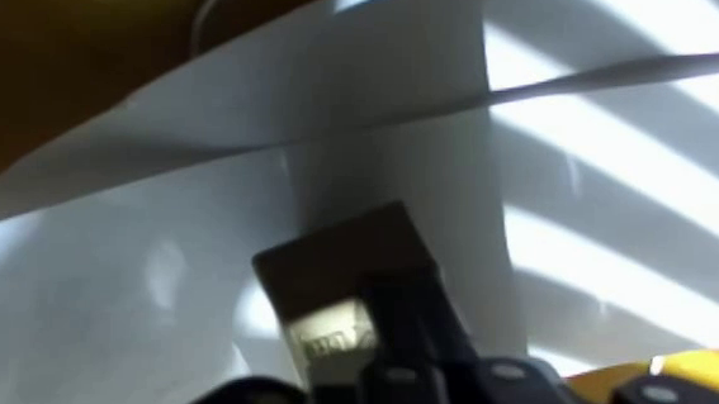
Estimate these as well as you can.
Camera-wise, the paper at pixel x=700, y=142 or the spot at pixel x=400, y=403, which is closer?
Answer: The spot at pixel x=400, y=403, by the look of it.
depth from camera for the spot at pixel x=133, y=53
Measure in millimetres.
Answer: Estimated at 191 millimetres.
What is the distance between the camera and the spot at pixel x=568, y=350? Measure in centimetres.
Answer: It's roughly 22.6 centimetres from the lens.
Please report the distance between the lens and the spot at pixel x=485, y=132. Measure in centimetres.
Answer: Depth: 20.3 centimetres.
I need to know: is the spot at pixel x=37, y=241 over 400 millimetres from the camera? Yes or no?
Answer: no
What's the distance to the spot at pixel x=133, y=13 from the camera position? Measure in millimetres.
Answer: Depth: 189 millimetres.
